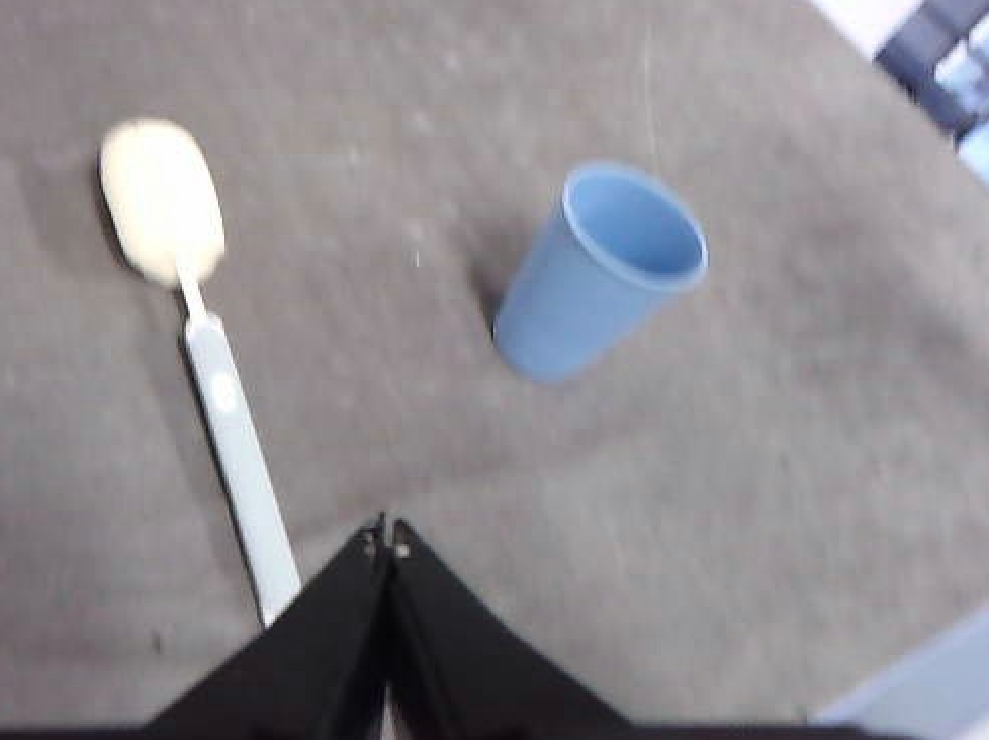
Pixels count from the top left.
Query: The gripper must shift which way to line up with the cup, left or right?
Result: Should be right.
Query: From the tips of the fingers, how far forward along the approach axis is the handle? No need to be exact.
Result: Looks like 10 inches.
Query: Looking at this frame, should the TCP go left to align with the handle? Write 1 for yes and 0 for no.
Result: 1
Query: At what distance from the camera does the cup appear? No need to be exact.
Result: 18 inches from the camera.
